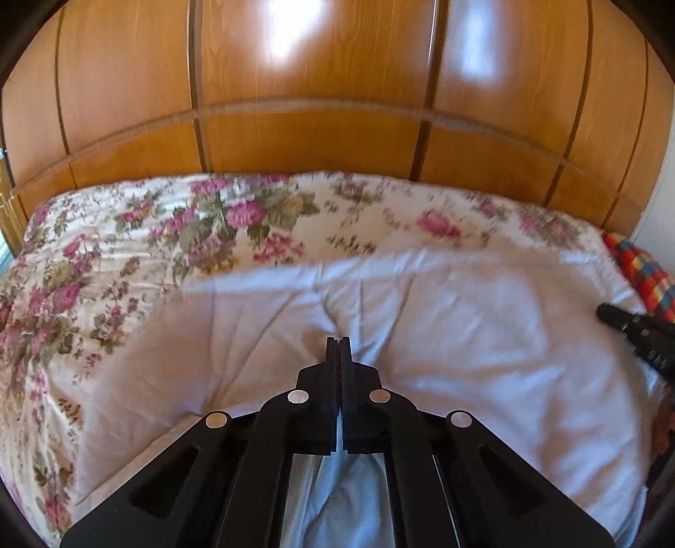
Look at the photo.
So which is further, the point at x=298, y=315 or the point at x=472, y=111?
The point at x=472, y=111
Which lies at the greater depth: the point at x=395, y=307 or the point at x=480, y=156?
The point at x=480, y=156
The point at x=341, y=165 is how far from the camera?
~17.0 inches
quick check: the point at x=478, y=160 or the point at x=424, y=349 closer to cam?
The point at x=424, y=349
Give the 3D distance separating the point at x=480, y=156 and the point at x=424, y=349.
~16.7 inches
